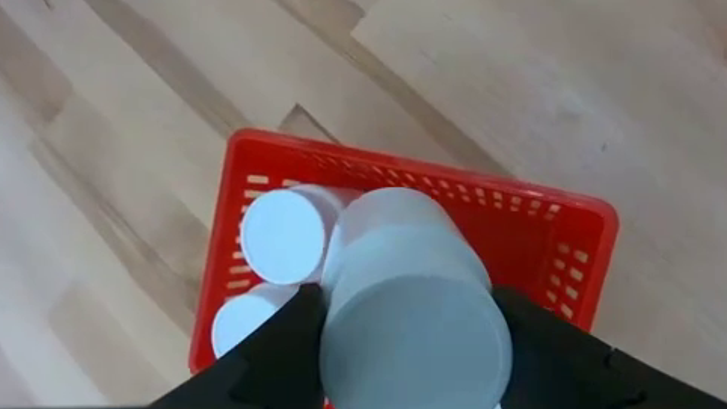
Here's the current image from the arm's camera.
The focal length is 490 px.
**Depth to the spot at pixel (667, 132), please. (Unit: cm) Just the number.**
20.6

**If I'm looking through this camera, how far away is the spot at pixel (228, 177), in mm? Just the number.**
206

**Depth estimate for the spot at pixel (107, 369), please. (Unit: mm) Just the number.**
298

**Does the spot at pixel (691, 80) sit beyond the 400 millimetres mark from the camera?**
Nope.

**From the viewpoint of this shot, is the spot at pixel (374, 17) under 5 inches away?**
Nope.

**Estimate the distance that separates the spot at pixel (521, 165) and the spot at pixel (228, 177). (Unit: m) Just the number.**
0.130

